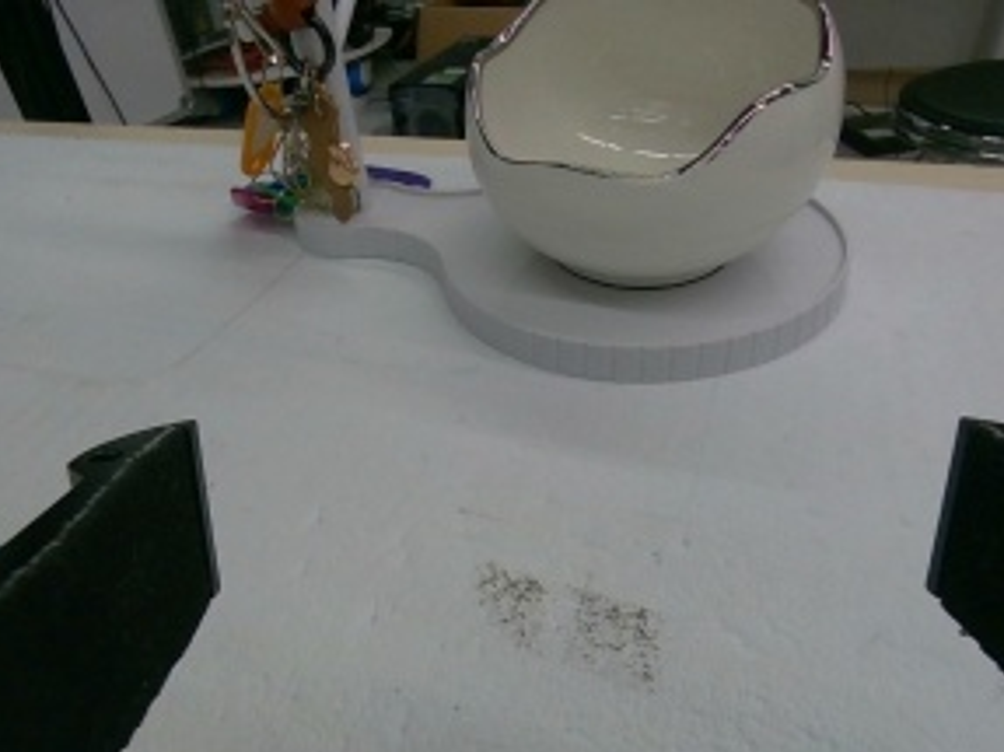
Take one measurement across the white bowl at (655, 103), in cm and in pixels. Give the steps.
Real size ≈ 12.2 cm
Edges: (470, 143), (834, 143)
Size in the image = 834 - 470 = 364 px
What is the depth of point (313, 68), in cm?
32.3
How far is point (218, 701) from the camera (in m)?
0.19
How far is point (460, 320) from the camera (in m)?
0.31
